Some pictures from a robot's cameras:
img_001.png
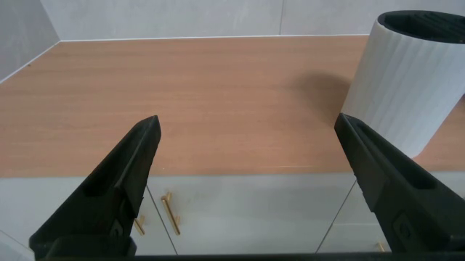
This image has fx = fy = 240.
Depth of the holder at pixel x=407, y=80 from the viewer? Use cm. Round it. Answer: 33
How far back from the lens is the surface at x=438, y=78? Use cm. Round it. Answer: 31
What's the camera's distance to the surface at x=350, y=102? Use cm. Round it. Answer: 43
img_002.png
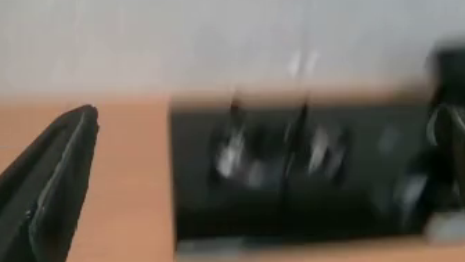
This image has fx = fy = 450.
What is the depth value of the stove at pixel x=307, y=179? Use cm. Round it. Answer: 63
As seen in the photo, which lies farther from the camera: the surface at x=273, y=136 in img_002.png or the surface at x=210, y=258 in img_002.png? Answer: surface at x=273, y=136 in img_002.png
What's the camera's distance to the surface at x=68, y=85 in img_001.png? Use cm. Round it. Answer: 61
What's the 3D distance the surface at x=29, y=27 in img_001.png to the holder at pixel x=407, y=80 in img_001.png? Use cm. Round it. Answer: 98
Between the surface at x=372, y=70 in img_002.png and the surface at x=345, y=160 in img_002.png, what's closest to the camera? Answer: surface at x=345, y=160 in img_002.png
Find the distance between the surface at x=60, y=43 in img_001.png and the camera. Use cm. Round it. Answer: 83
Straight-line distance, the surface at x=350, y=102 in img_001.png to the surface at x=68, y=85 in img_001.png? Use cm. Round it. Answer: 66
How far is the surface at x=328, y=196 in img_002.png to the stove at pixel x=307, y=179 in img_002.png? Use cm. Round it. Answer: 4
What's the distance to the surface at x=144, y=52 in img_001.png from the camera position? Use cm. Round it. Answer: 76
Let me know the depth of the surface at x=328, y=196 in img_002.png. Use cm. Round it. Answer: 60
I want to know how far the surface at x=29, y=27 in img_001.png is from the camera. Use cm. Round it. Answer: 72
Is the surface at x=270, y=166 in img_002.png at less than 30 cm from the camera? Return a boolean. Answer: False
